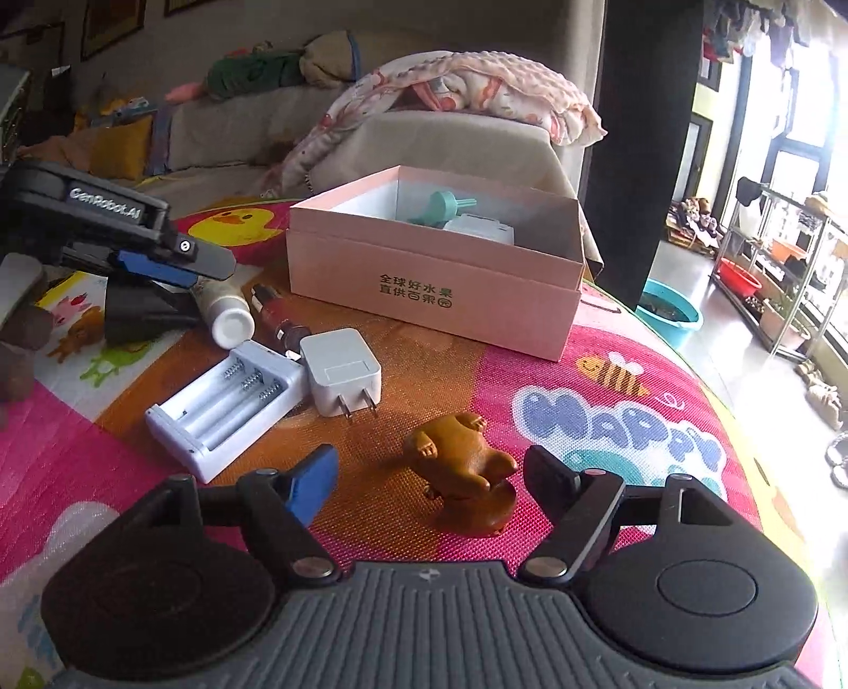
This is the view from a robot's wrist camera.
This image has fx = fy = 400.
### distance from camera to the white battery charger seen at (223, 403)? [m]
Around 0.179 metres.

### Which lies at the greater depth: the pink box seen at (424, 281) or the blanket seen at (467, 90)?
The blanket.

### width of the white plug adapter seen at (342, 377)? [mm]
Around 36 millimetres.

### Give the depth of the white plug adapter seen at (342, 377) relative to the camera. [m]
Around 0.185 metres.

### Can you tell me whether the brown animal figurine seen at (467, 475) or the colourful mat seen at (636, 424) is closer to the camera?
The brown animal figurine.

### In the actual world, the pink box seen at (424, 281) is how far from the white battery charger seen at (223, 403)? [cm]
Around 13.8 centimetres.

